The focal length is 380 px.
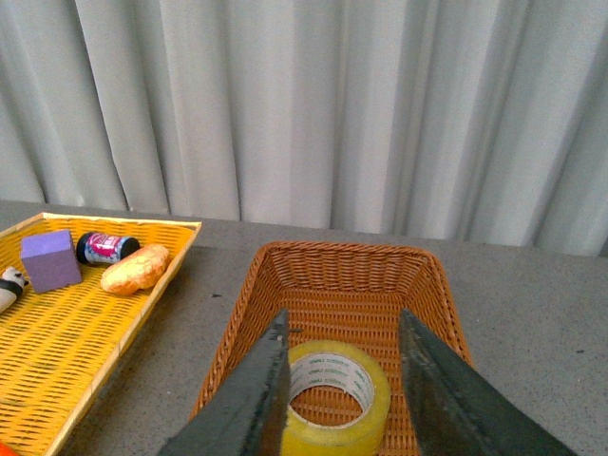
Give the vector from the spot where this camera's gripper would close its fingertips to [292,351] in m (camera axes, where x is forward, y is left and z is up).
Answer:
(0.272, 0.020, -0.094)

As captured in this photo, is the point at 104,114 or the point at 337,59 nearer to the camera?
the point at 337,59

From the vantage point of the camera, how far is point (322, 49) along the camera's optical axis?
54.8 centimetres

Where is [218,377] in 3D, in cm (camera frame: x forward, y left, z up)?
(33.7, 7.7, -12.9)

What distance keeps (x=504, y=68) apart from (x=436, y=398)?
0.623 metres

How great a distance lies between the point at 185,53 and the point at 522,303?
23.65 inches

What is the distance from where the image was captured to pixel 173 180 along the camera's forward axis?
0.705m

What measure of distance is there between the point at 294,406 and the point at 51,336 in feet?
1.008

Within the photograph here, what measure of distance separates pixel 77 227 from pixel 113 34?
0.984 ft

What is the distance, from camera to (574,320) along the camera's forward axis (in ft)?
1.629

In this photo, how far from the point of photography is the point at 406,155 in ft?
2.125

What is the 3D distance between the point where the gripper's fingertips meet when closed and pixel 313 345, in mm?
292

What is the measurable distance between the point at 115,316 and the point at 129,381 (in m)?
0.105

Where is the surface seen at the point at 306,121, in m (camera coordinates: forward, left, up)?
(0.598, -0.003, 0.177)

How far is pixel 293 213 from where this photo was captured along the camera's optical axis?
0.695 metres

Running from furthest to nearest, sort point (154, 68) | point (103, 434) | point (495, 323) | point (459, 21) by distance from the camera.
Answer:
point (154, 68)
point (459, 21)
point (495, 323)
point (103, 434)

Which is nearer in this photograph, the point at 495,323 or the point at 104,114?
the point at 495,323

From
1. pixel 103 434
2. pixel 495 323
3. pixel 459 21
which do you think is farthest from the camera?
pixel 459 21

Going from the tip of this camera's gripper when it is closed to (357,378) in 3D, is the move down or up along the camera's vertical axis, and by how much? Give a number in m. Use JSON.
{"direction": "down", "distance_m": 0.118}

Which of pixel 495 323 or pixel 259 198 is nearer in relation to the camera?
pixel 495 323

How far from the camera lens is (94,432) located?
1.169 feet

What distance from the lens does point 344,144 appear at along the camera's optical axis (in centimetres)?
64.6

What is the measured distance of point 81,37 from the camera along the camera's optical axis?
585 millimetres

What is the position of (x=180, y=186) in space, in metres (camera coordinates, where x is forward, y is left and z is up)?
(0.707, 0.233, 0.086)

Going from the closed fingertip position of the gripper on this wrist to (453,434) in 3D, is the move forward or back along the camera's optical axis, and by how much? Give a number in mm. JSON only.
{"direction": "back", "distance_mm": 28}

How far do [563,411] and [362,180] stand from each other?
1.383ft

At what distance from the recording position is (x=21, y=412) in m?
0.366
